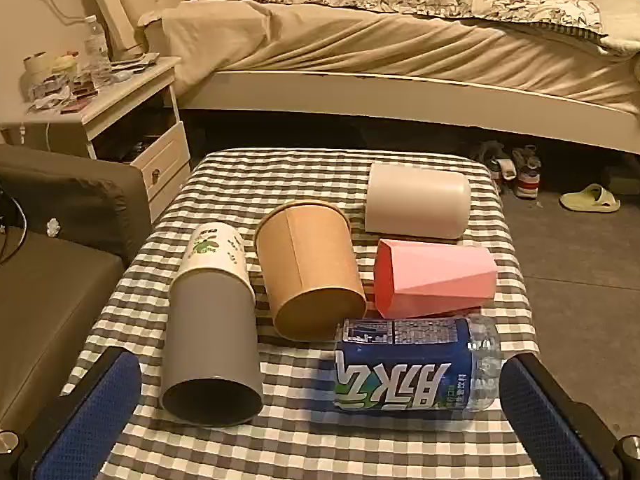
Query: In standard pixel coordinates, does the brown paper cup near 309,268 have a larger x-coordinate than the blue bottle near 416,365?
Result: No.
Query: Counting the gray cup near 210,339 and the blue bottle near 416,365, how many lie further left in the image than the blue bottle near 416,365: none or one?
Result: One.
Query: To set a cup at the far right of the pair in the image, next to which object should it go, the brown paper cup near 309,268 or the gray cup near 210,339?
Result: The brown paper cup.
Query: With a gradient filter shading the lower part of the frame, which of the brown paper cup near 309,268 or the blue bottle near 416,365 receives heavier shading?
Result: The blue bottle.
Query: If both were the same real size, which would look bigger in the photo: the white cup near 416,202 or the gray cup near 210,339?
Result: The gray cup.
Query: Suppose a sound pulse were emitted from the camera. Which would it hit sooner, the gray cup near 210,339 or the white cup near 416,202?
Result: The gray cup.
